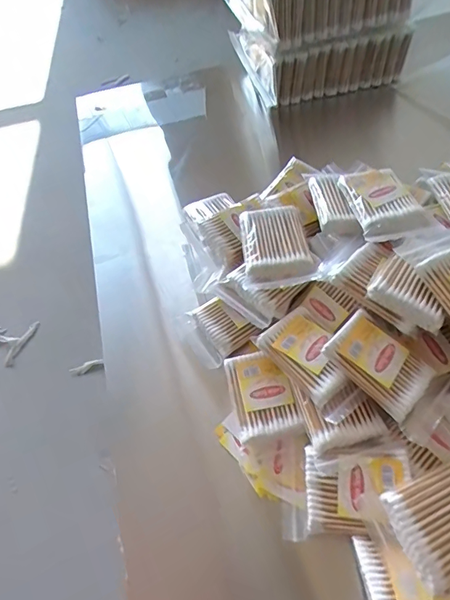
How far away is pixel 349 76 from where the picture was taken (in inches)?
23.01

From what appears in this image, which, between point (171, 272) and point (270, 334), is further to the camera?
point (171, 272)

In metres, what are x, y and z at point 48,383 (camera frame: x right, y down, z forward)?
(-0.373, 0.175, 0.936)

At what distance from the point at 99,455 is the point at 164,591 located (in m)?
0.364

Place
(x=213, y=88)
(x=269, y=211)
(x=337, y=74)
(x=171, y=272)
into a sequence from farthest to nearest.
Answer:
1. (x=171, y=272)
2. (x=213, y=88)
3. (x=337, y=74)
4. (x=269, y=211)

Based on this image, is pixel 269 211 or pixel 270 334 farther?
pixel 269 211

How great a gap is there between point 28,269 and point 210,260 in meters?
0.739

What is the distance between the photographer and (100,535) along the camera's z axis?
3.409 feet

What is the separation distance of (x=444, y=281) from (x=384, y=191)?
0.108m

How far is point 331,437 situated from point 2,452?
0.864 m

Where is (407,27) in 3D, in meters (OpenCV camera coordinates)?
(0.242, -0.361, 0.549)

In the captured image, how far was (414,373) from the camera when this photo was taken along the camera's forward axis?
323mm

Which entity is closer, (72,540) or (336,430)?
(336,430)

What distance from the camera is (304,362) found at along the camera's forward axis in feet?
1.126

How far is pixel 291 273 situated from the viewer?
36.9cm

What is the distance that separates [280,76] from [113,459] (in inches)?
35.07

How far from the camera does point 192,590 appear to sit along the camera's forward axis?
1.096 meters

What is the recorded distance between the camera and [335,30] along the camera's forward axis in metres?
0.536

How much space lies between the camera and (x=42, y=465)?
98.8 centimetres

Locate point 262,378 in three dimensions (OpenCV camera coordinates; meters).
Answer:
(0.031, 0.064, 0.365)

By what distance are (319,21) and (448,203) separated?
1.007 ft

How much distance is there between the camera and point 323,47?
54.5 centimetres

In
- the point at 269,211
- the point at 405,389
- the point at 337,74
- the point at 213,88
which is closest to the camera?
the point at 405,389
